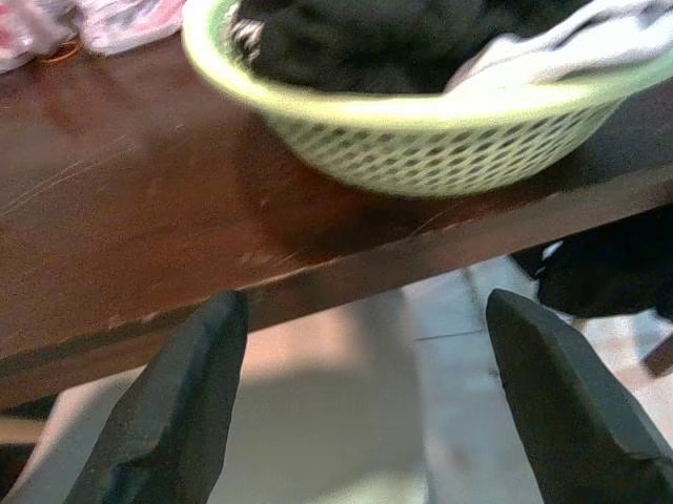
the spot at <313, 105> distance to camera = 17.2 cm
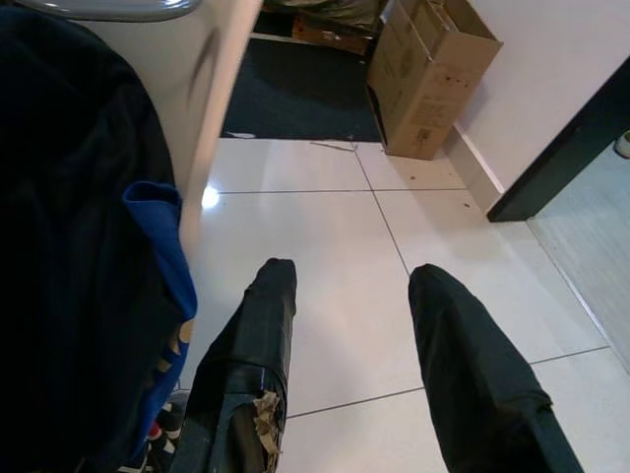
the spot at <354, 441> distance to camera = 76.9 cm
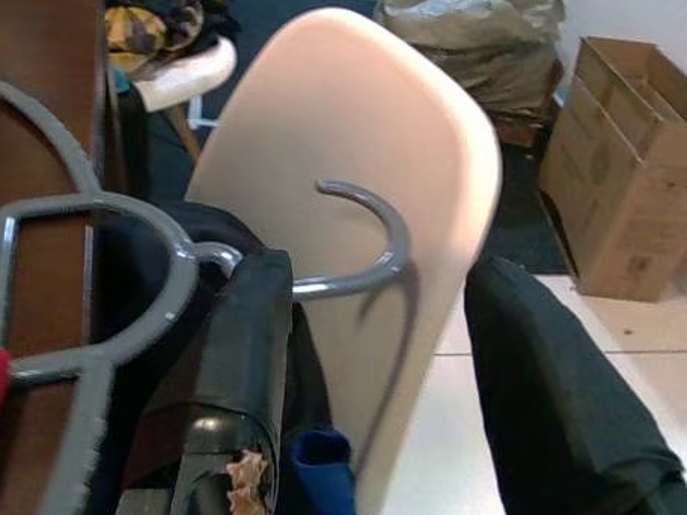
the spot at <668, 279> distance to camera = 130.6 cm
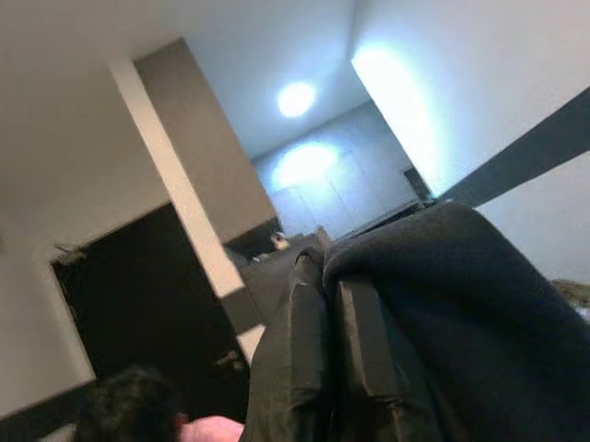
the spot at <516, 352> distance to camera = 9.1 cm
